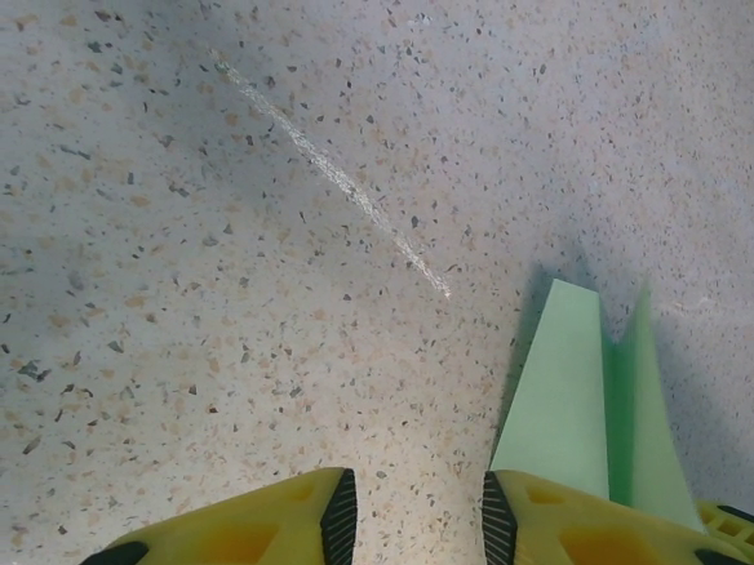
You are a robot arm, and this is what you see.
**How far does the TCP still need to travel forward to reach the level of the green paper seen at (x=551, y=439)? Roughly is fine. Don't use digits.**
twelve centimetres

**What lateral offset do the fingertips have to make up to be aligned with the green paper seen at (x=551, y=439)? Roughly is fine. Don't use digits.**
six centimetres right

